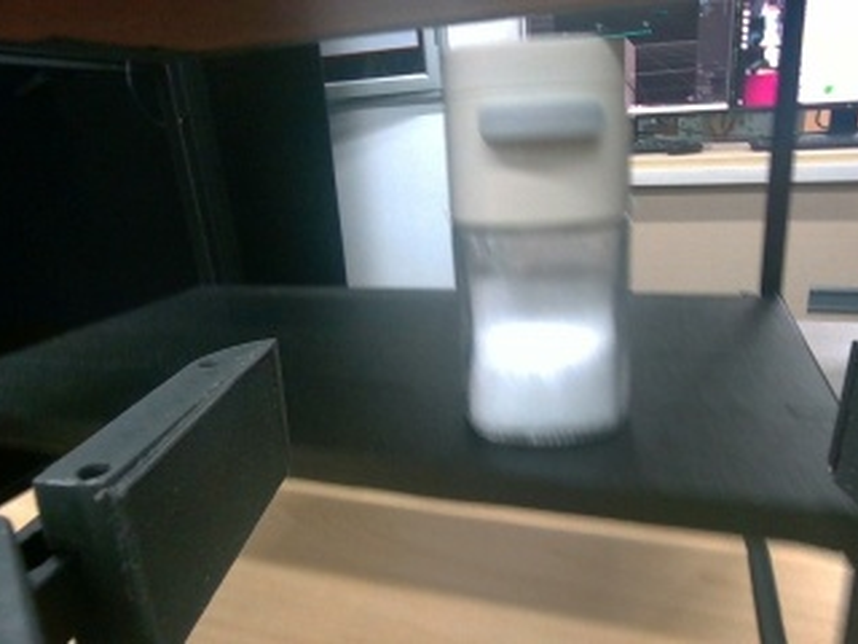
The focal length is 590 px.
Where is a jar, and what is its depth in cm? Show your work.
Position in the image: (542, 242)
Opposite edges: (532, 37), (556, 444)
Size in pixels = √((556 - 532)² + (444 - 37)²) = 408 px
Actual size ≈ 12.2 cm
Depth = focal length × actual size / size in pixels = 590 × 12.2 / 408 = 17.6 cm
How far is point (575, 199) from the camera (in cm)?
17.1
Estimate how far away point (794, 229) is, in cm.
147.8
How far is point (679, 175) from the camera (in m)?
1.505
